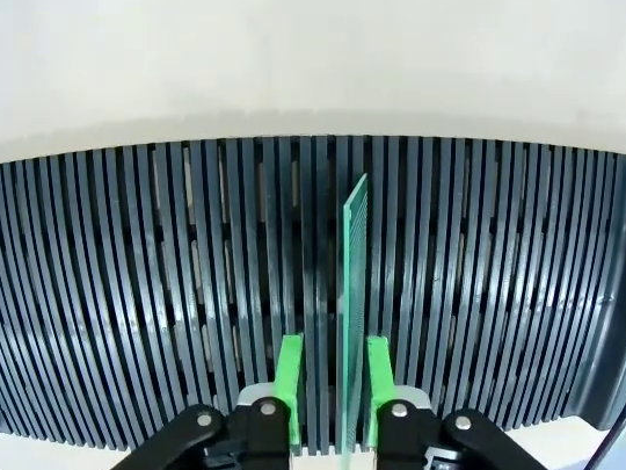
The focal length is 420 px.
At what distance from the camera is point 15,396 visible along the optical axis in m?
0.202

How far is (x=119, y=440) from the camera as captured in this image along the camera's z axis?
21.2 cm

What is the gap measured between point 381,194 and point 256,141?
0.060m

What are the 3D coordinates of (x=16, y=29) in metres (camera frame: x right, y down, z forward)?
(-0.164, -0.114, 0.166)

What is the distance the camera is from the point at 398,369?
0.206 metres

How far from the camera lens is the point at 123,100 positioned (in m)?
0.183

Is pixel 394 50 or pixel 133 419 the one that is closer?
pixel 394 50

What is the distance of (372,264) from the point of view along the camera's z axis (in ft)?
0.629

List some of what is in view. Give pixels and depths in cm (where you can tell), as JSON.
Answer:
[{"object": "black slotted rack", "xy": [132, 308], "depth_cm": 19.1}, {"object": "green board", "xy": [354, 260]}]

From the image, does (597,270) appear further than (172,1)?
Yes

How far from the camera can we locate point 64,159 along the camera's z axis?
0.175 meters

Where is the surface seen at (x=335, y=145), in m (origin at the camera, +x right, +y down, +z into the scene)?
(0.010, -0.039, 0.178)

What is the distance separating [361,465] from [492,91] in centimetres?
24.5

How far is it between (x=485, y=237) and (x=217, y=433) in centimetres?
15.5

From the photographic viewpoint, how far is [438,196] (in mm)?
185

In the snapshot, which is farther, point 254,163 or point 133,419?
point 133,419

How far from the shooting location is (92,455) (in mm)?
236

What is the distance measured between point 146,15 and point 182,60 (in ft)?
0.105
